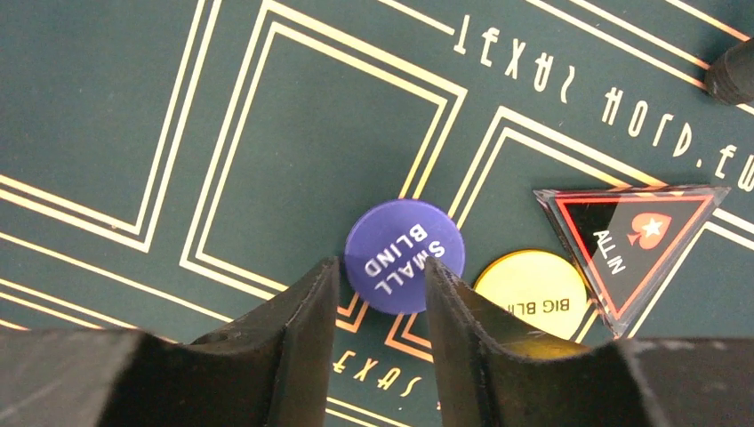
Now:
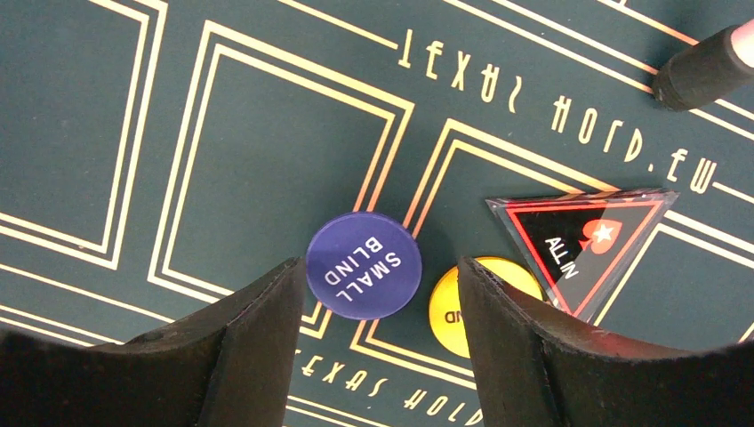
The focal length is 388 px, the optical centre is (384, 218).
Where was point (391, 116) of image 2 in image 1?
[443, 101]
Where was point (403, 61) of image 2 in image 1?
[458, 47]
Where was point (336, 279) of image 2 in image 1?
[376, 270]
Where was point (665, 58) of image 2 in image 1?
[717, 53]
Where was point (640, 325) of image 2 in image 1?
[683, 327]
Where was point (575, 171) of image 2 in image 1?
[624, 164]
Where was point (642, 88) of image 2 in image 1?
[693, 82]
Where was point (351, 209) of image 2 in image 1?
[397, 195]
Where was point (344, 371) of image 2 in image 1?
[377, 368]
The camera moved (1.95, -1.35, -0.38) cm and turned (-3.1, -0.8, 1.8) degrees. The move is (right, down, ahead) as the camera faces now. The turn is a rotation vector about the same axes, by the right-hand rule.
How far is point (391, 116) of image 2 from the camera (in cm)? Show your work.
In image 1: (443, 101)
Lens distortion: small
Corrected for the turn = (443, 101) rotated by (3.1, 0.8, -1.8) degrees = (446, 75)
Disparity in x = 446 - 391 = 55 px
Pixels from centre = 446 - 384 = 62 px
Depth = (focal length * move right - pixels from centre * move ahead) / disparity = (388 * 1.95 - 62 * (-0.38)) / 55 = (756.6 - (-23.56)) / 55 = 780.16 / 55 = 14.2 cm
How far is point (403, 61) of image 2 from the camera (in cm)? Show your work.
In image 1: (458, 47)
Lens distortion: small
Corrected for the turn = (458, 47) rotated by (3.1, 0.8, -1.8) degrees = (460, 18)
Disparity in x = 460 - 403 = 57 px
Pixels from centre = 460 - 384 = 76 px
Depth = (focal length * move right - pixels from centre * move ahead) / disparity = (388 * 1.95 - 76 * (-0.38)) / 57 = (756.6 - (-28.88)) / 57 = 785.48 / 57 = 13.8 cm
